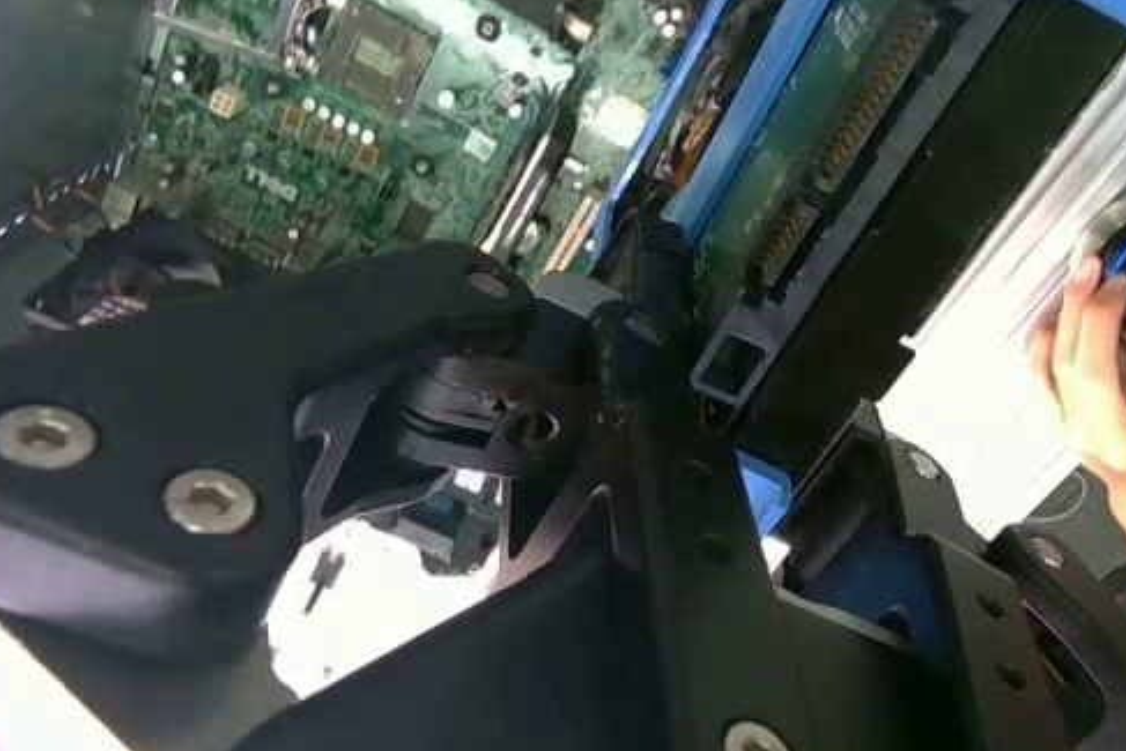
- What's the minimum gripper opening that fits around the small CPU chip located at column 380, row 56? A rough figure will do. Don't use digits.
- Four centimetres
